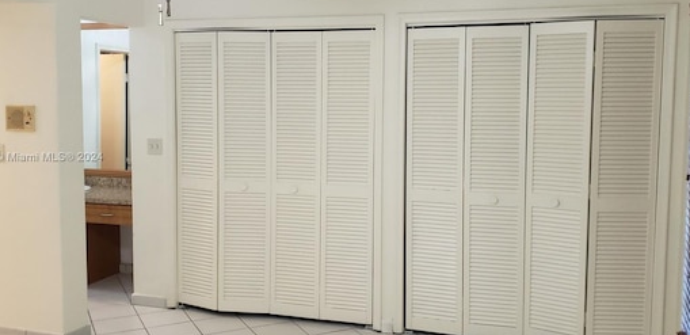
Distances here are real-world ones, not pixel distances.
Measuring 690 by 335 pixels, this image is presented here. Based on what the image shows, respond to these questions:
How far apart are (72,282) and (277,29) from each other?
1.92 meters

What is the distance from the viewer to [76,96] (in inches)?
149

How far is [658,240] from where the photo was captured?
352cm

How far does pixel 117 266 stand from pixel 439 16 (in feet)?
11.0

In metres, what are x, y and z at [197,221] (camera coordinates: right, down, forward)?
(-0.97, 0.36, 4.37)

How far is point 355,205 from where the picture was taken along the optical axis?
407cm

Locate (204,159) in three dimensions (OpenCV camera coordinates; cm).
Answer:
(-91, -5, 430)

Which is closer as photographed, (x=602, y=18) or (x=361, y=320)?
(x=602, y=18)

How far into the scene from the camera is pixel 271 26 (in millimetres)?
4068

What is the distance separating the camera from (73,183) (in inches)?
150

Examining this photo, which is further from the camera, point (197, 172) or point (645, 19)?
point (197, 172)

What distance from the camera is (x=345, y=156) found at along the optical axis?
13.3 ft

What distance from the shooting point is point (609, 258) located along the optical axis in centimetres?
360

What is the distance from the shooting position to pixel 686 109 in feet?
11.1

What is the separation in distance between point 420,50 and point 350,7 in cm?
51

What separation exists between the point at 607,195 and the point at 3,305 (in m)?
3.51

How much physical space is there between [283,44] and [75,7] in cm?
120

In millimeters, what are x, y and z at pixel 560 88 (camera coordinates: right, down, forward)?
(1181, -431, 3576)

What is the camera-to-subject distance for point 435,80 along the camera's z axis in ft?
12.5

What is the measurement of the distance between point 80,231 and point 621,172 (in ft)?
10.1
